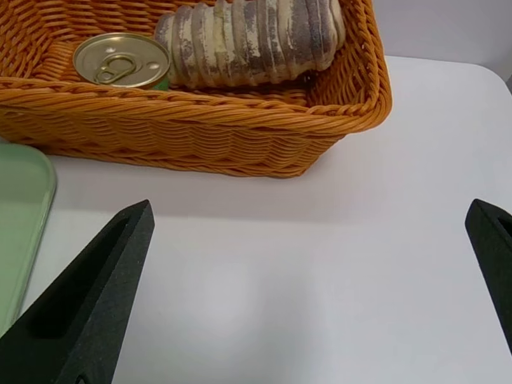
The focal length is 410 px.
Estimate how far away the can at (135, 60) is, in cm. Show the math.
Real size ≈ 6.8 cm
Edge pixels: (73, 56), (170, 63)
Size in the image = √((170 - 73)² + (63 - 56)²) = 97 px
Distance from the camera = focal length × real size / size in the image = 410 × 6.8 / 97 = 28.7 cm
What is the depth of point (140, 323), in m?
0.25
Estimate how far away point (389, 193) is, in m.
0.34
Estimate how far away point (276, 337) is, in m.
0.25
